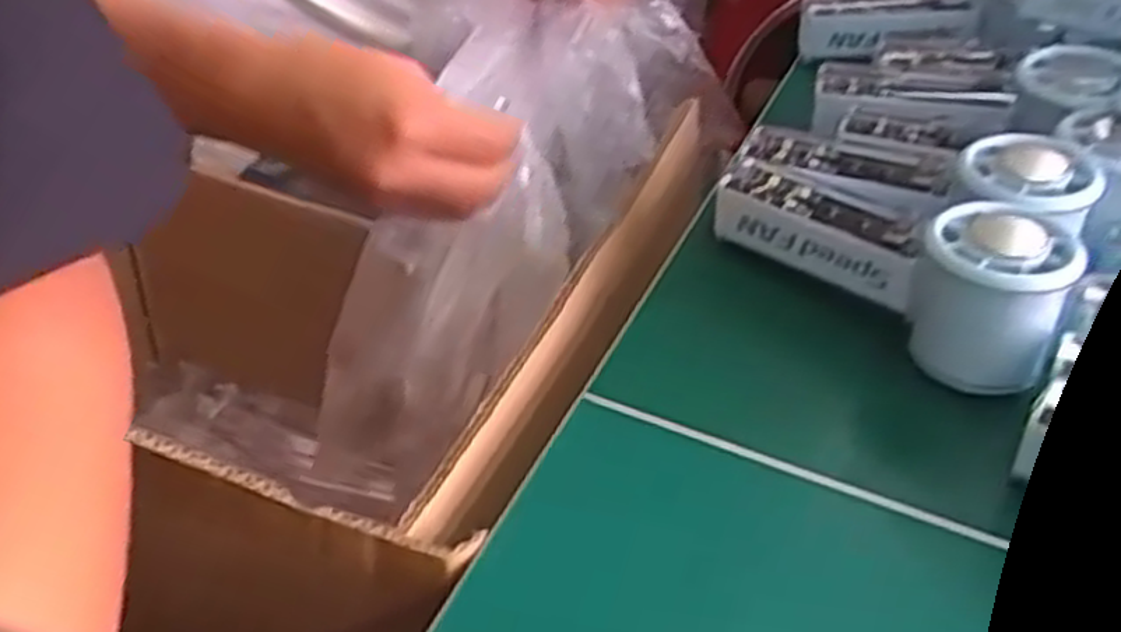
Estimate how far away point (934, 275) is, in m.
0.436
